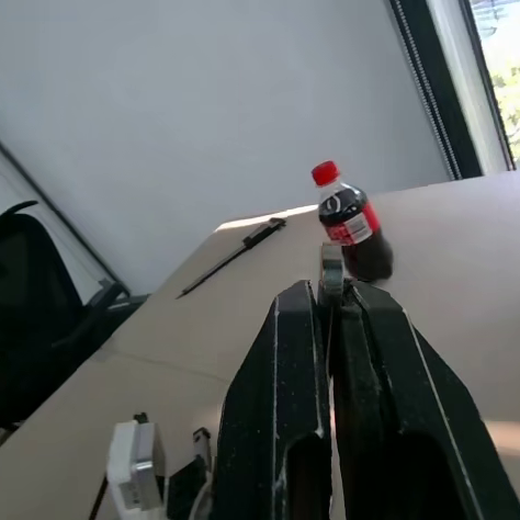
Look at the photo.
If I'm looking through this camera, how far away is the bottle at [347, 214] in meters? Number only. -> 0.447
What's the overall length of the bottle at [347, 214] in meters? Number only. -> 0.142
the bottle at [347, 214], width
Give it in meters. Number only. -> 0.055
